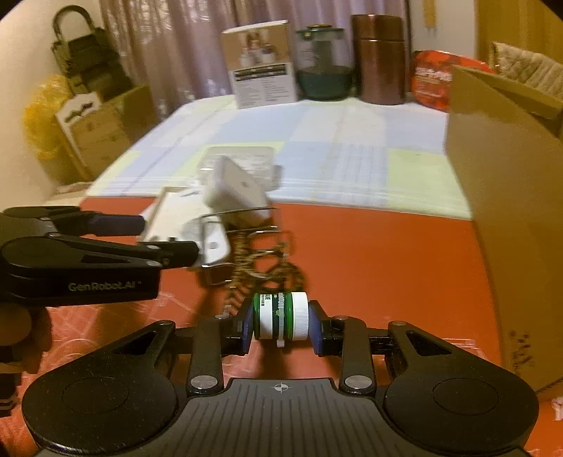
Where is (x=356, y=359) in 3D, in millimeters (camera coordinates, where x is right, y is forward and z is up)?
(22, 68, -33)

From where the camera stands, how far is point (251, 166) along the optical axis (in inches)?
11.14

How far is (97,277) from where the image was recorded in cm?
9.6

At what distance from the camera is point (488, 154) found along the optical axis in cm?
16.6

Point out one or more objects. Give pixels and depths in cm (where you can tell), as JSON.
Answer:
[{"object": "red mat", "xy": [369, 253], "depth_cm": 21.0}, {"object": "cardboard box", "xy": [510, 197]}, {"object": "small green-and-white bottle", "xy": [280, 316], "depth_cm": 12.2}]

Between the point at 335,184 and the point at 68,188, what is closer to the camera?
the point at 335,184

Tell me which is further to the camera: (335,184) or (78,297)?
(335,184)

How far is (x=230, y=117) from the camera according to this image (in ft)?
1.603

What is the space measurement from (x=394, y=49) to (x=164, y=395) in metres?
0.569

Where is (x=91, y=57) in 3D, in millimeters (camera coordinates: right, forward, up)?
(-1272, 1082, 1252)

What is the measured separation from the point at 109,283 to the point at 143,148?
47.4 centimetres

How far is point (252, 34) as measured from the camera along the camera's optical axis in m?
0.392

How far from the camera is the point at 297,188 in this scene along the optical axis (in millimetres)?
285

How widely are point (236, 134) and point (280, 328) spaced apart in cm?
38.3

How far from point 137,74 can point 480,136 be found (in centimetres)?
200.1

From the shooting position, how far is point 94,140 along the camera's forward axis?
0.950m

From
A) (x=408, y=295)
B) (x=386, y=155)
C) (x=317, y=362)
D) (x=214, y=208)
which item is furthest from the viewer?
(x=386, y=155)

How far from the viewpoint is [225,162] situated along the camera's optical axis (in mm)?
228
